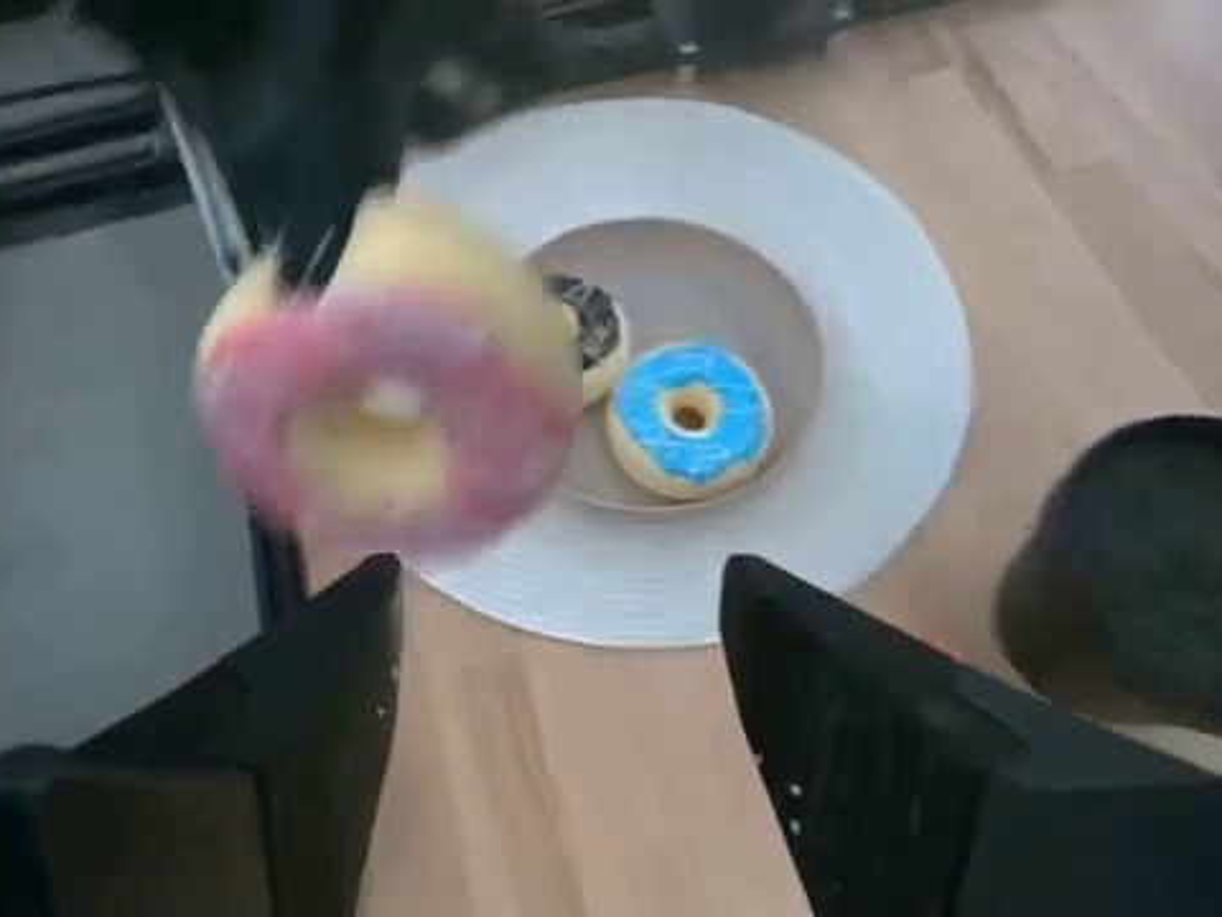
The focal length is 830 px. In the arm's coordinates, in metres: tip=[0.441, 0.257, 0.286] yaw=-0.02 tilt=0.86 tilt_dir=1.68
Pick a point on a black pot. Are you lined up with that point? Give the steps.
Black pot: pixel (1159, 576)
Going straight down, the gripper lands at: (620, 808)
Offset right in the image ≈ 0.209 m
Offset up in the image ≈ 0.071 m
Image right, in the arm's axes = (cos(yaw), sin(yaw)) = (cos(-0.02), sin(-0.02)) = (1.000, -0.020)
Image up, in the arm's axes = (-sin(yaw), cos(yaw)) = (0.020, 1.000)
Move = offset right · image right + offset up · image up = 0.209 · (1.000, -0.020) + 0.071 · (0.020, 1.000) = (0.210, 0.067) m
Target = tip + move = (0.441, 0.257) + (0.210, 0.067) = (0.651, 0.324) m
Distance to move = √(0.210² + 0.067²) = 0.220 m
Lined up (within 0.02 m)? 0.220 ≥ 0.02, so no
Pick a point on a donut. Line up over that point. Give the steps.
Donut: pixel (691, 408)
Going straight down, the gripper lands at: (620, 808)
Offset right in the image ≈ 0.048 m
Offset up in the image ≈ 0.187 m
Image right, in the arm's axes = (cos(yaw), sin(yaw)) = (cos(-0.02), sin(-0.02)) = (1.000, -0.020)
Image up, in the arm's axes = (-sin(yaw), cos(yaw)) = (0.020, 1.000)
Move = offset right · image right + offset up · image up = 0.048 · (1.000, -0.020) + 0.187 · (0.020, 1.000) = (0.052, 0.186) m
Target = tip + move = (0.441, 0.257) + (0.052, 0.186) = (0.493, 0.443) m
Distance to move = √(0.052² + 0.186²) = 0.193 m
Already lined up (within 0.02 m)? 0.193 ≥ 0.02, so no
